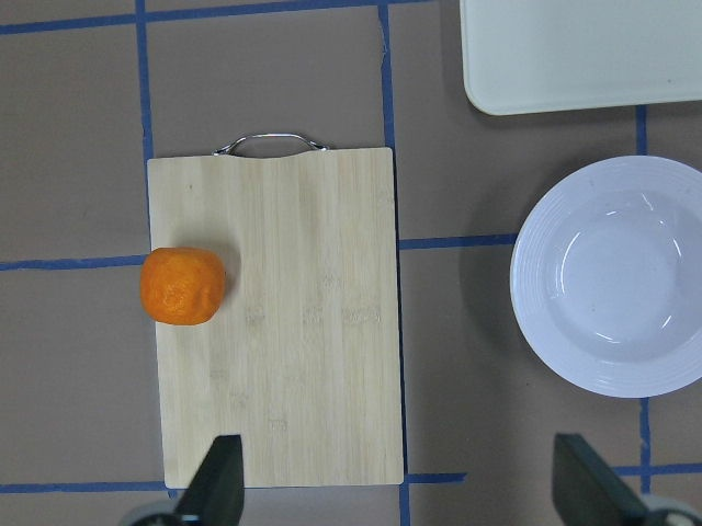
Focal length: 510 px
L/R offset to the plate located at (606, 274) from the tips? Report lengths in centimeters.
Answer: 22.9cm right, roughly.
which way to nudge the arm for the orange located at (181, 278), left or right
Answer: Hmm, left.
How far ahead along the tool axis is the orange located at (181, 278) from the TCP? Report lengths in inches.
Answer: Approximately 11.0in.
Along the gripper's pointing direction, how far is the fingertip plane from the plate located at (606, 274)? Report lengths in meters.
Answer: Still 0.337m.
